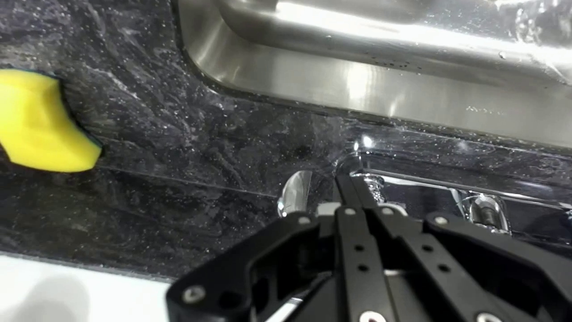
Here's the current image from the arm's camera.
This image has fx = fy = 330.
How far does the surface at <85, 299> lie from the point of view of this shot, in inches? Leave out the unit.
10.6
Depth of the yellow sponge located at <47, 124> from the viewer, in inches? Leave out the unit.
10.4
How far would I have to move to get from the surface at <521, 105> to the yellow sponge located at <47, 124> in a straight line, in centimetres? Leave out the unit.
42.4
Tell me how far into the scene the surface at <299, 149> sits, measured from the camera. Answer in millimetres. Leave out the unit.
290
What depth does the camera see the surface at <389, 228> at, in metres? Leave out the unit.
0.115
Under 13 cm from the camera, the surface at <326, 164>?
no
